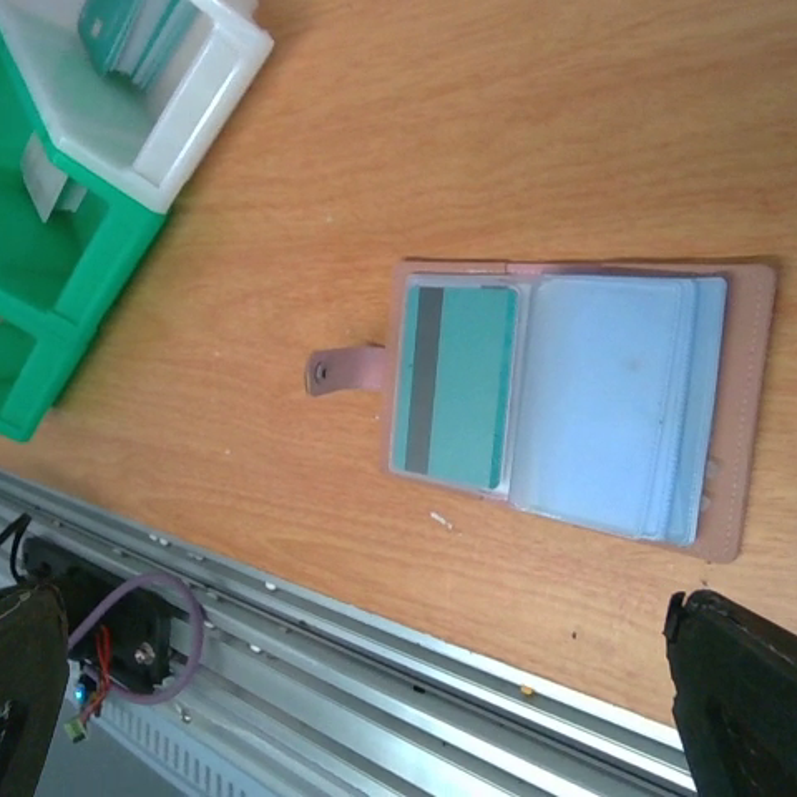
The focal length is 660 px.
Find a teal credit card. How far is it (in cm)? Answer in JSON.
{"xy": [459, 331], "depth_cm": 28.7}
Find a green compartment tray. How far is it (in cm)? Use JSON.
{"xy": [9, 289], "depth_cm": 42.4}
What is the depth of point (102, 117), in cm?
39.3
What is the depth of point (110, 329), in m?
0.48
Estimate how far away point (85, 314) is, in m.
0.43
